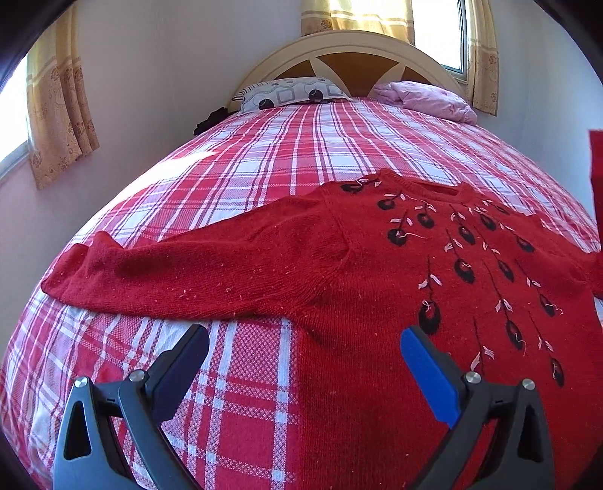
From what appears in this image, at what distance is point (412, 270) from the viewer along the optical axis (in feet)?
0.605

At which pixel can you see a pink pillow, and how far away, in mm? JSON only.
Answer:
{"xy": [430, 100], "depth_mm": 885}

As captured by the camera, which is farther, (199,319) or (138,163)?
(138,163)

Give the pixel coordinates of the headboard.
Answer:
(351, 49)

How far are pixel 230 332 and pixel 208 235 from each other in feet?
0.421

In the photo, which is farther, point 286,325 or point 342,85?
point 342,85

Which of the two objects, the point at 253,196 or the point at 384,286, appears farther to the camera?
the point at 253,196

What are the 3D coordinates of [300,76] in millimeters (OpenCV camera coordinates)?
(-17, -1265, 1243)

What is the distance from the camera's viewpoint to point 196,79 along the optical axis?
1269 millimetres

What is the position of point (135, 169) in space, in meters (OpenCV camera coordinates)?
(-1.123, -0.602, 1.164)

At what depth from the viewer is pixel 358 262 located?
19.5 cm

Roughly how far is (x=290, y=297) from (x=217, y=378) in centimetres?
8.1

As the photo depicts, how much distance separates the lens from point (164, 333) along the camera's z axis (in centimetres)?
16.0

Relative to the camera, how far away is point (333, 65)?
115.9 cm

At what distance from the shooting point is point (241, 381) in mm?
134

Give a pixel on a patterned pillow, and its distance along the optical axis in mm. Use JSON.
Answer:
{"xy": [290, 92], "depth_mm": 979}

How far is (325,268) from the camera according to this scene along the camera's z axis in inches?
7.59

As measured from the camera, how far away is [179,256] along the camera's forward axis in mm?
205

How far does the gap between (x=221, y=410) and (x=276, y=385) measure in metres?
0.041

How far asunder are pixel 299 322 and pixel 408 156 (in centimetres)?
40.0

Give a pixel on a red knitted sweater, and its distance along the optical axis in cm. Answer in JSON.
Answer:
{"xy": [377, 271], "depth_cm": 18.7}
